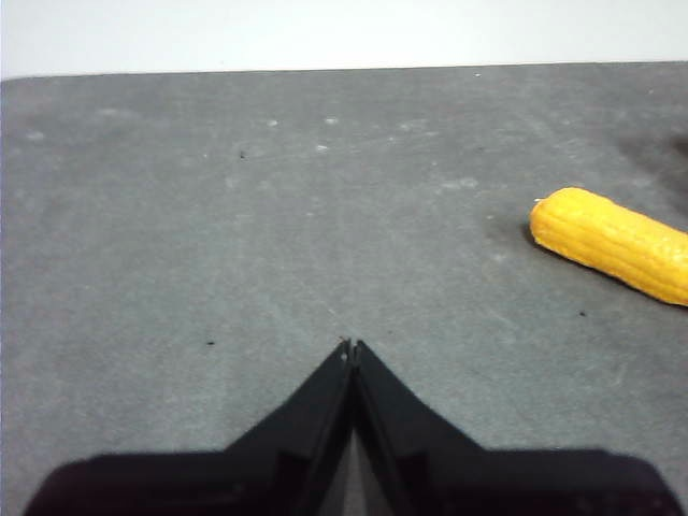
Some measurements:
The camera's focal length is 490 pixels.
- The yellow vegetable at (613,244) — depth?
- 30.7 cm.
- Ranking point (409,370) and point (646,131) by distance from the camera, which comes out farther?
- Point (646,131).
- Along the viewing direction, how far away is point (409,17)?
- 64.4 cm.
- Roughly how much farther back than point (326,490) is point (278,194)?
- 30.8 cm.
